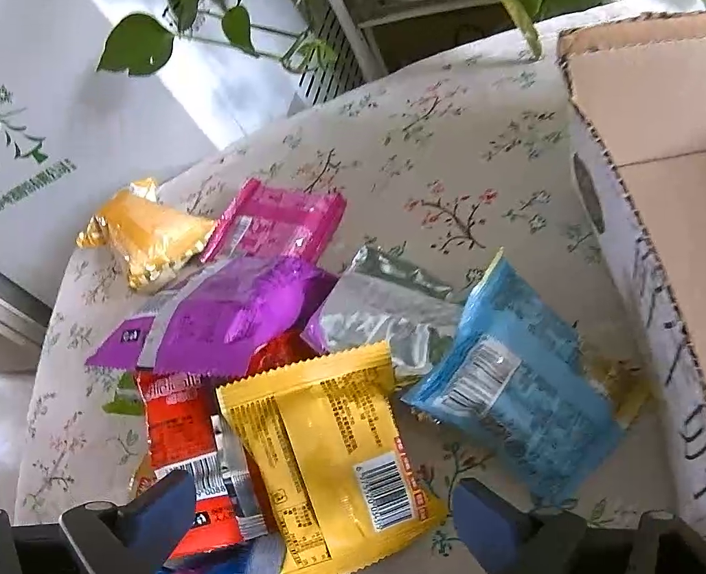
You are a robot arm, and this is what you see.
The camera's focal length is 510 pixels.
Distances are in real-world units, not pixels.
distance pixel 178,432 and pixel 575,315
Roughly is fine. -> 180 millimetres
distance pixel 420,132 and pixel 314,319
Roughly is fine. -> 166 millimetres
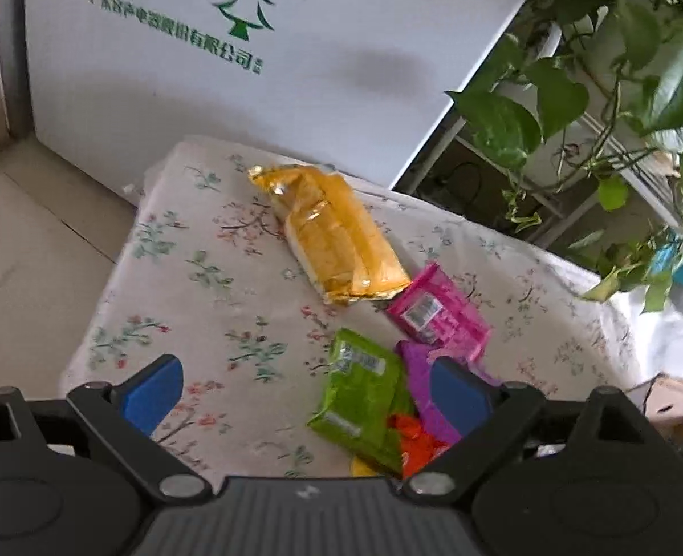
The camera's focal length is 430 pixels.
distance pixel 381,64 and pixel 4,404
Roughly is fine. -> 319 millimetres
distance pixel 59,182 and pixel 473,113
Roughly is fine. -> 603 millimetres
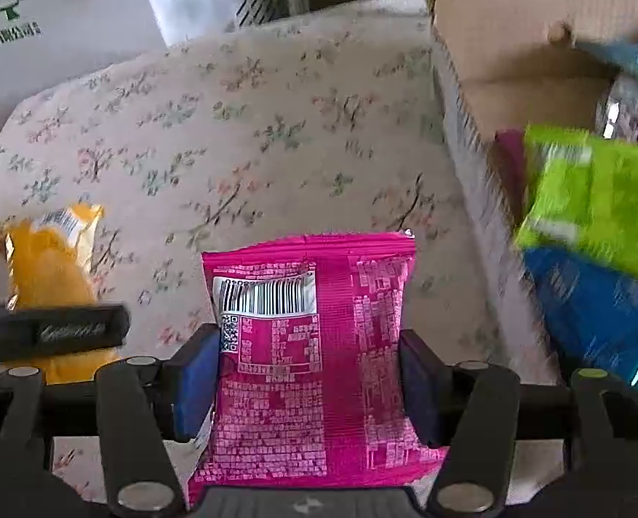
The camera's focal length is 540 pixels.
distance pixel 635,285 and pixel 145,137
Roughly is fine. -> 364 millimetres
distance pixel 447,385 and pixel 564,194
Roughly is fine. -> 167 millimetres
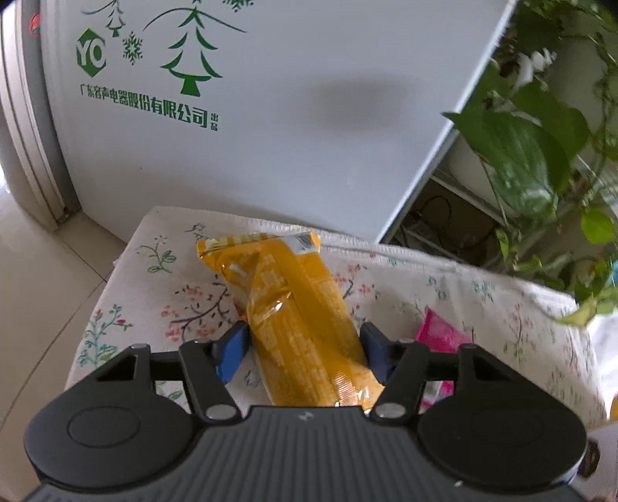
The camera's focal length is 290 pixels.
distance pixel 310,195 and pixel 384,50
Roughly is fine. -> 124 millimetres
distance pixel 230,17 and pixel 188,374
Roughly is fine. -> 198 millimetres
